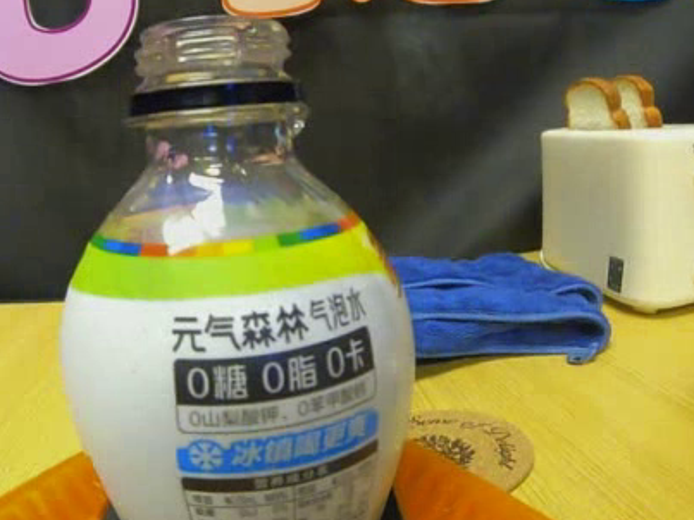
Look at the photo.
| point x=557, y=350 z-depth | 40.3 centimetres |
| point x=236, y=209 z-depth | 8.1 centimetres |
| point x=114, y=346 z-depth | 7.3 centimetres |
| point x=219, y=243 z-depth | 7.7 centimetres |
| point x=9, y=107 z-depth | 62.9 centimetres |
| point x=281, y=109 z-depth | 8.6 centimetres |
